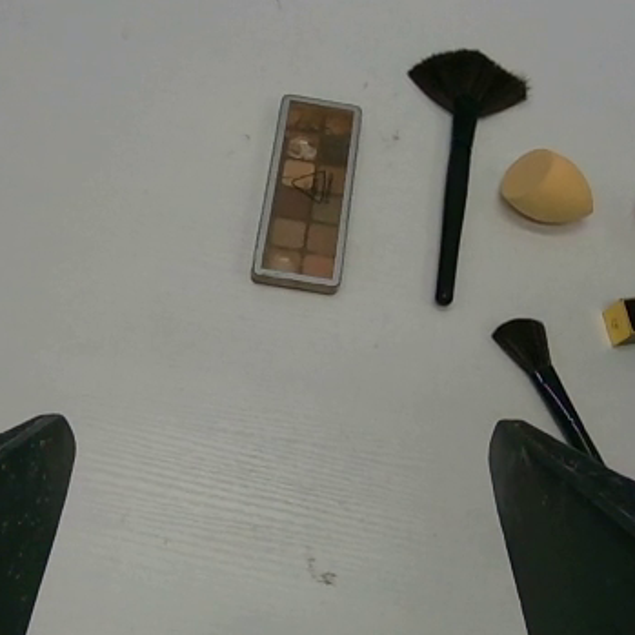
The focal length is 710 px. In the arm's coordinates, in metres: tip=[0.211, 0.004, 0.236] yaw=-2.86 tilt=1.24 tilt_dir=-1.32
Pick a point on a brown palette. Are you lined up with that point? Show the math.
Brown palette: pixel (312, 164)
Spot straight below the gripper: (253, 539)
Offset right in the image ≈ 0.028 m
Offset up in the image ≈ 0.223 m
Image right, in the arm's axes = (cos(yaw), sin(yaw)) = (cos(-2.86), sin(-2.86)) = (-0.961, -0.278)
Image up, in the arm's axes = (-sin(yaw), cos(yaw)) = (0.278, -0.961)
Move = offset right × image right + offset up × image up = 0.028 × (-0.961, -0.278) + 0.223 × (0.278, -0.961) = (0.035, -0.222) m
New position = tip + move = (0.211, 0.004) + (0.035, -0.222) = (0.246, -0.218) m
Length of the move = √(0.035² + (-0.222)²) = 0.225 m
Lined up (within 0.02 m)? 0.225 ≥ 0.02, so no
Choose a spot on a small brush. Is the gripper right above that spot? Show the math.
Small brush: pixel (463, 82)
Spot straight below the gripper: (253, 539)
Offset right in the image ≈ 0.127 m
Offset up in the image ≈ 0.292 m
Image right, in the arm's axes = (cos(yaw), sin(yaw)) = (cos(-2.86), sin(-2.86)) = (-0.961, -0.278)
Image up, in the arm's axes = (-sin(yaw), cos(yaw)) = (0.278, -0.961)
Move = offset right × image right + offset up × image up = 0.127 × (-0.961, -0.278) + 0.292 × (0.278, -0.961) = (-0.041, -0.316) m
New position = tip + move = (0.211, 0.004) + (-0.041, -0.316) = (0.170, -0.312) m
Length of the move = √((-0.041)² + (-0.316)²) = 0.319 m
Lined up (within 0.02 m)? 0.319 ≥ 0.02, so no
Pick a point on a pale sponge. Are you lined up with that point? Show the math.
Pale sponge: pixel (546, 188)
Spot straight below the gripper: (253, 539)
Offset right in the image ≈ 0.164 m
Offset up in the image ≈ 0.198 m
Image right, in the arm's axes = (cos(yaw), sin(yaw)) = (cos(-2.86), sin(-2.86)) = (-0.961, -0.278)
Image up, in the arm's axes = (-sin(yaw), cos(yaw)) = (0.278, -0.961)
Move = offset right × image right + offset up × image up = 0.164 × (-0.961, -0.278) + 0.198 × (0.278, -0.961) = (-0.103, -0.236) m
New position = tip + move = (0.211, 0.004) + (-0.103, -0.236) = (0.108, -0.232) m
Length of the move = √((-0.103)² + (-0.236)²) = 0.257 m
Lined up (within 0.02 m)? 0.257 ≥ 0.02, so no
